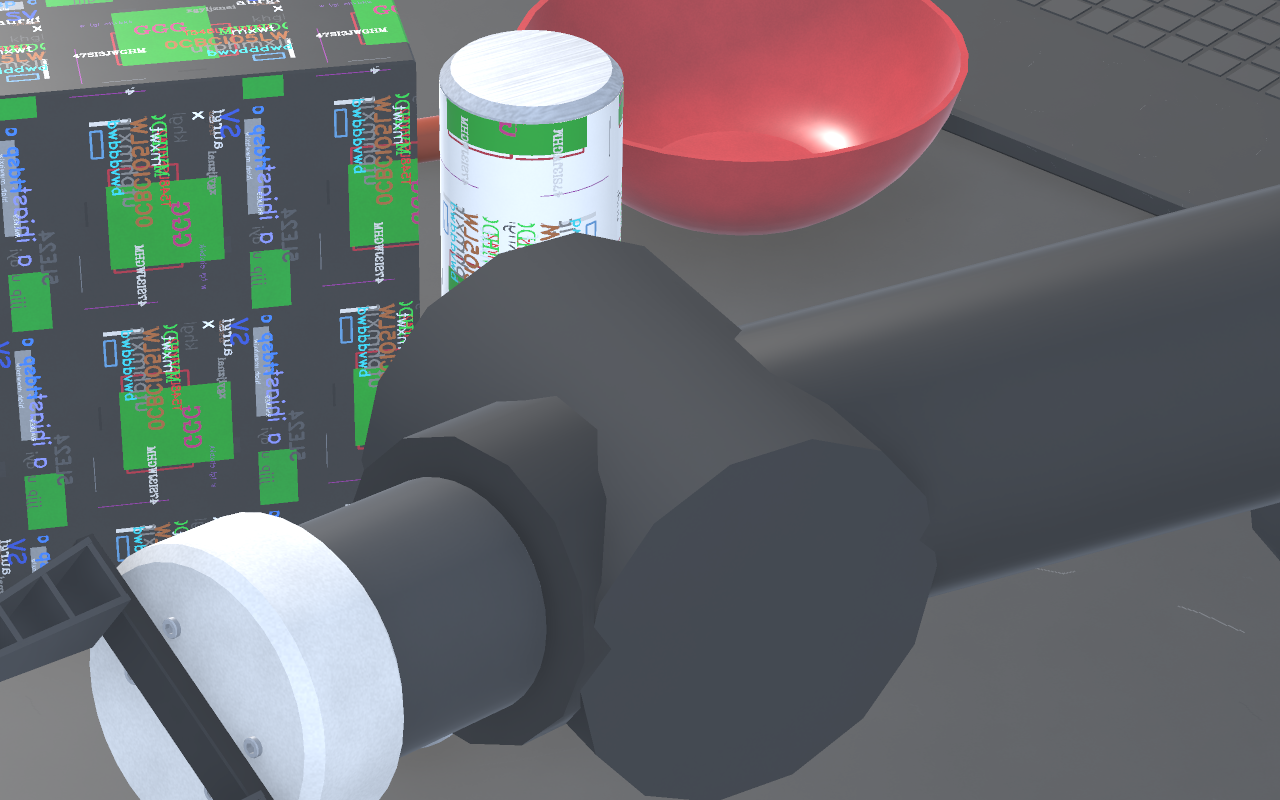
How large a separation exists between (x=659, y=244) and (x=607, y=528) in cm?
59.9

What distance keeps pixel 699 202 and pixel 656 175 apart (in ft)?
0.067

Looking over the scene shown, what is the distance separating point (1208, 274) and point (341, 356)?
369 mm

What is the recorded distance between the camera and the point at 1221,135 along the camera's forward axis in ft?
5.293

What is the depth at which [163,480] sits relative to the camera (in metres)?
1.305

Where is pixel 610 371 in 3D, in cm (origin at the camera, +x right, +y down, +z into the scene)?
(-0.7, -0.7, 99.5)

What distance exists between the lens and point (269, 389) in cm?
129.5

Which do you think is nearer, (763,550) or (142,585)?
(142,585)

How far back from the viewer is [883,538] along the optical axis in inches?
39.37

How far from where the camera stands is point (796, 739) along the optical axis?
1019 mm

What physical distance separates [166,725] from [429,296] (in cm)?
61.6

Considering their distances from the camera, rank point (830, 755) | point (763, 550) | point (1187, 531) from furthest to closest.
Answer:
1. point (1187, 531)
2. point (830, 755)
3. point (763, 550)

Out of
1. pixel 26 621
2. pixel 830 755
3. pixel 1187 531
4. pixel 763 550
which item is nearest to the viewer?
pixel 26 621

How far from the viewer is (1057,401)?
1006 millimetres

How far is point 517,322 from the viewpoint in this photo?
1020mm

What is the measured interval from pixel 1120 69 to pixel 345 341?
488 mm

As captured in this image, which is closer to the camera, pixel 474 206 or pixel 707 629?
pixel 707 629

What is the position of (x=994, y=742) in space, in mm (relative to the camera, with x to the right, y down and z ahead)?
(115, 112, 1293)

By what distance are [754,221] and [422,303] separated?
0.131m

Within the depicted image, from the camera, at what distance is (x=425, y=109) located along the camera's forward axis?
164.5 cm

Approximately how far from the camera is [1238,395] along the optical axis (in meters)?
1.012

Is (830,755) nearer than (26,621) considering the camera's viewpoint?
No

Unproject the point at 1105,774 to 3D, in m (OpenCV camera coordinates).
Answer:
(0.150, 0.121, 1.279)
